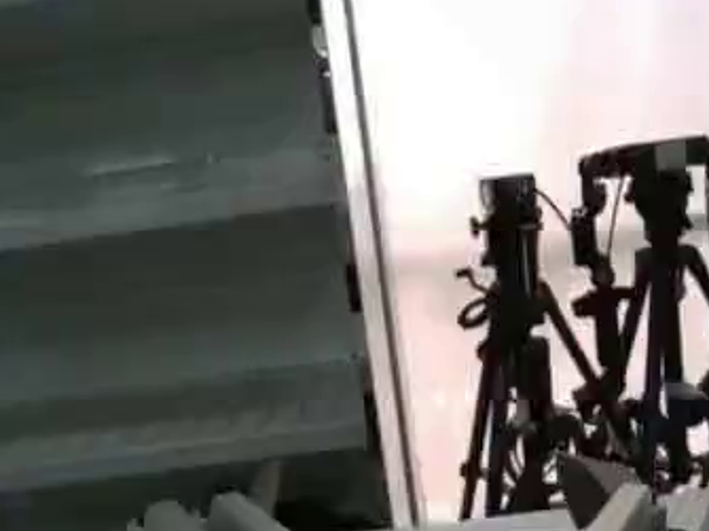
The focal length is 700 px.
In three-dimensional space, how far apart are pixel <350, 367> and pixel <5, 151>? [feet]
2.7 feet

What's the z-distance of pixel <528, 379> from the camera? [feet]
3.3 feet

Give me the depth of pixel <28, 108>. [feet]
4.8 feet

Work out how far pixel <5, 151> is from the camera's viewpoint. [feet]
4.8 feet

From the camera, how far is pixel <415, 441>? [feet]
4.9 feet

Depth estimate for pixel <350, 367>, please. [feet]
4.4 feet

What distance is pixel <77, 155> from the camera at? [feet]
4.8 feet

